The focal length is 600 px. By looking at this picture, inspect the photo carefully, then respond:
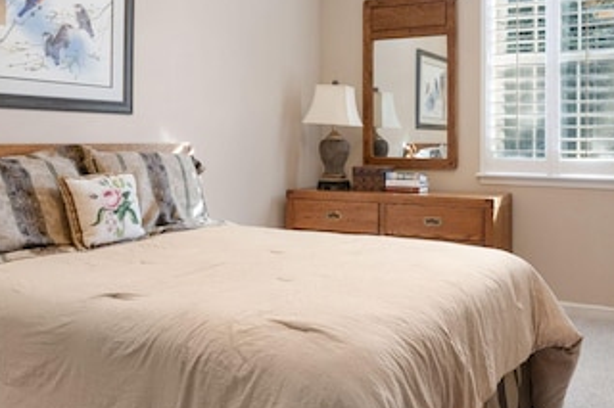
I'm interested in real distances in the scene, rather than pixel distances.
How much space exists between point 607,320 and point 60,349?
3032 millimetres

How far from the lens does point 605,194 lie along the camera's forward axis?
3413 mm

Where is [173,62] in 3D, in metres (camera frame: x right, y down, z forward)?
(-0.70, -0.78, 3.38)

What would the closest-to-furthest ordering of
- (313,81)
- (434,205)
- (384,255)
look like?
(384,255)
(434,205)
(313,81)

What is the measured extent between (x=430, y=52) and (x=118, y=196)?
7.73 ft

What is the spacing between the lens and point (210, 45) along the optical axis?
3.57 metres

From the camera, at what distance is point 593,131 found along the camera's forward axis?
344 cm

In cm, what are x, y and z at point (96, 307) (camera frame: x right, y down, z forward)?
(-51, 25, 167)

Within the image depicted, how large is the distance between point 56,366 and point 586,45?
3220 millimetres

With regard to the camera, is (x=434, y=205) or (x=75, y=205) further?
(x=434, y=205)

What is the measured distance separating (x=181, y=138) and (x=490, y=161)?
1.94 metres

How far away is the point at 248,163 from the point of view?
3.90m

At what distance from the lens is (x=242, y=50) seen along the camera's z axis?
3790mm

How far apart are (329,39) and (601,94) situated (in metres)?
2.05

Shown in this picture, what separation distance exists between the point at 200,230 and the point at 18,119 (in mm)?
874

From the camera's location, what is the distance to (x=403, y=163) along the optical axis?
4178 mm

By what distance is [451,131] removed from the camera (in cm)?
396

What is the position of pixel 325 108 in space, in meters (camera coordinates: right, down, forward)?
(0.13, -0.65, 4.03)

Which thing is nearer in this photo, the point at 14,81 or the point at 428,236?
the point at 14,81

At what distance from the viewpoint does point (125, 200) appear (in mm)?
2596

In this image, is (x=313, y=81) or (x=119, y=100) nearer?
(x=119, y=100)

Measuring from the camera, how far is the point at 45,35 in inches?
111

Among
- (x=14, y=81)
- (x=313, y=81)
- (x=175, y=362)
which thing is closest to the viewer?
(x=175, y=362)
